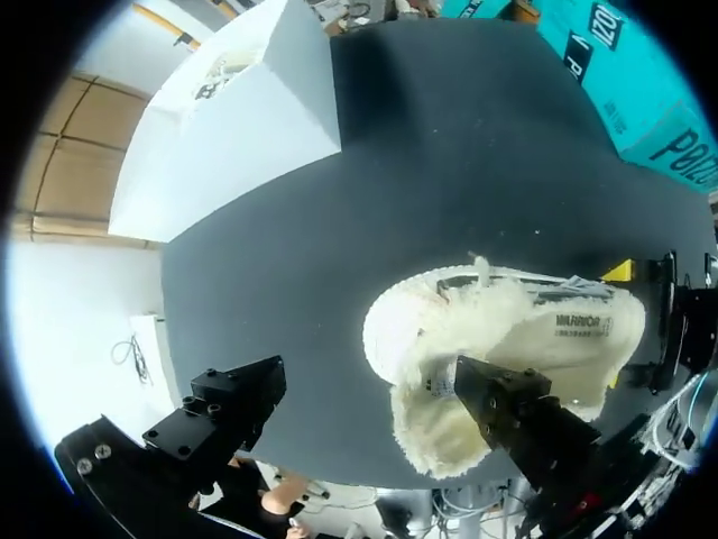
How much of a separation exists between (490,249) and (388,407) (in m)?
0.175

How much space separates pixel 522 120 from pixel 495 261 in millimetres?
164

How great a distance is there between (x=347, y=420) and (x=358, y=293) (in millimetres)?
139

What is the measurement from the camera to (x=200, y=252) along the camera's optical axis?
0.290 metres

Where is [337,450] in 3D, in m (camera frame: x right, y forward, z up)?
(-0.035, 0.223, -0.205)

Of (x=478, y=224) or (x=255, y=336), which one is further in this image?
(x=255, y=336)

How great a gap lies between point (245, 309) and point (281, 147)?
18.8 cm

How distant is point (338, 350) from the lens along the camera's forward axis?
8.80 inches

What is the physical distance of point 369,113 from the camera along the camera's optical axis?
22.0 cm

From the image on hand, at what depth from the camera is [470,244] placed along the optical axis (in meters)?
0.191

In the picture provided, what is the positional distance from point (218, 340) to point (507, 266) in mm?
357

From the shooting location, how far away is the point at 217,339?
0.276 metres

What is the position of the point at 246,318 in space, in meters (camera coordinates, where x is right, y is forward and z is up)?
(-0.147, 0.259, -0.050)

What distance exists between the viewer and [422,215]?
0.668ft

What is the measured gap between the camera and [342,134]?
0.228m

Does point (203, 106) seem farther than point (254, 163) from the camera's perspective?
No

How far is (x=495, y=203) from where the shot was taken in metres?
0.184

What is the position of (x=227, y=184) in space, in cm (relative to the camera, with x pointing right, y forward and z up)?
(-15.8, 21.9, 10.4)

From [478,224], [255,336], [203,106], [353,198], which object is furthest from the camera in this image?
[255,336]

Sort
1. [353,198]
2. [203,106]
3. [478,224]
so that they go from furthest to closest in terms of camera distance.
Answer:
[353,198] > [478,224] > [203,106]

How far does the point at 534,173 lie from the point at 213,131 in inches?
11.30

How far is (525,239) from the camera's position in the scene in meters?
0.176

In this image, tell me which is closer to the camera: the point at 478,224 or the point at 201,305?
the point at 478,224
